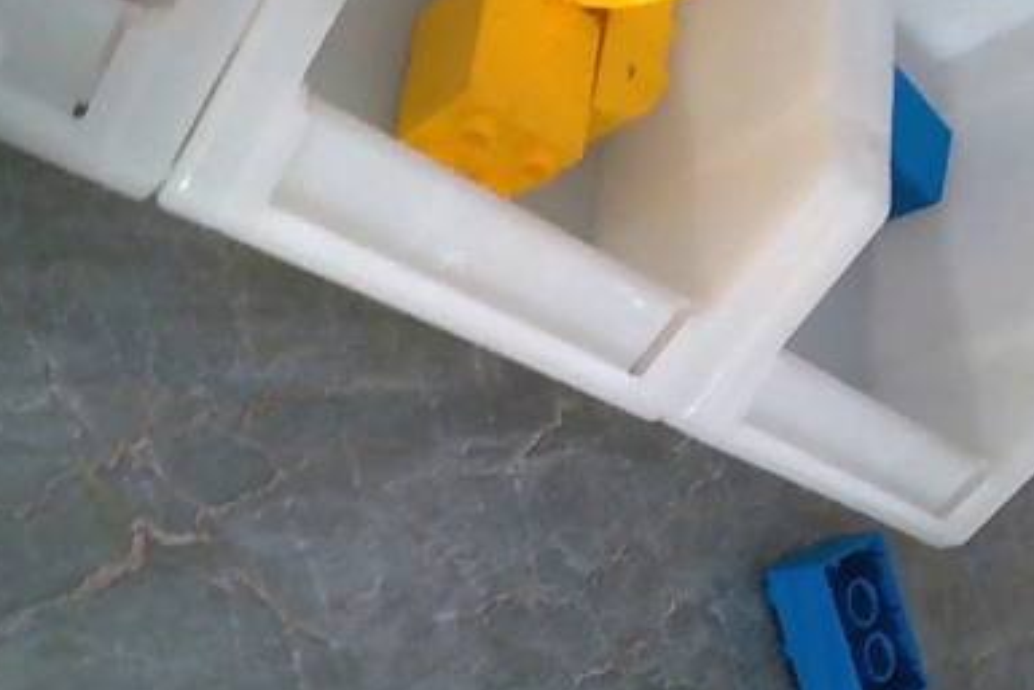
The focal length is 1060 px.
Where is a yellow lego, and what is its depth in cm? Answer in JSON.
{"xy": [503, 60], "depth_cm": 22.5}
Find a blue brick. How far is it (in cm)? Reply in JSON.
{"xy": [919, 132], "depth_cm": 33.5}
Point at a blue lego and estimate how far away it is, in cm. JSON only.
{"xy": [836, 602], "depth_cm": 28.6}
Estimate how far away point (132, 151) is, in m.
0.17
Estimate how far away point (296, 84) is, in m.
0.17
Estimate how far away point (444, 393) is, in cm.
24.2
